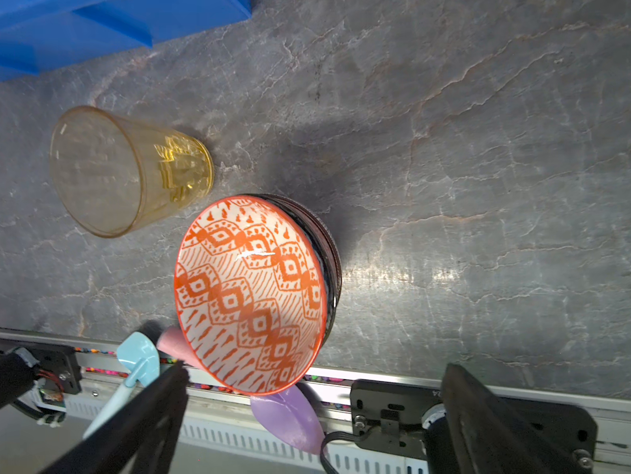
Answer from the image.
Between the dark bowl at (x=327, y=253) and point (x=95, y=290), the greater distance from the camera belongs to point (x=95, y=290).
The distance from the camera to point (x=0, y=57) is 23 centimetres.
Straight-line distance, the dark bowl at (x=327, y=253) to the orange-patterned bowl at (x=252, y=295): 9 centimetres.
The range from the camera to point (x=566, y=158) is 18 centimetres.
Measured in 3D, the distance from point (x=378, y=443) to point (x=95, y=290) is 38 centimetres.
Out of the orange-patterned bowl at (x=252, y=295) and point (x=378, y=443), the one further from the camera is point (x=378, y=443).
